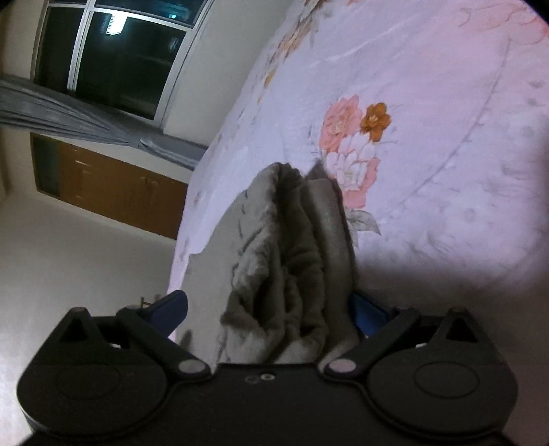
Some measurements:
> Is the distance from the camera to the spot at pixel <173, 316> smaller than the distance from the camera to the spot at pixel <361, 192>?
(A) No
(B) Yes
B
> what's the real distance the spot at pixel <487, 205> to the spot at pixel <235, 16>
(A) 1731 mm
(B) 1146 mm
A
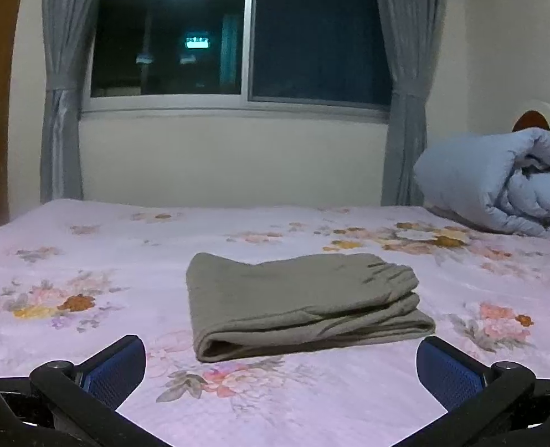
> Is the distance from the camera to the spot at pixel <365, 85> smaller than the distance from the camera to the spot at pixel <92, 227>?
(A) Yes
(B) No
B
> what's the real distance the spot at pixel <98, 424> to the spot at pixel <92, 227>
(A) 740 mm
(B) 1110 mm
B
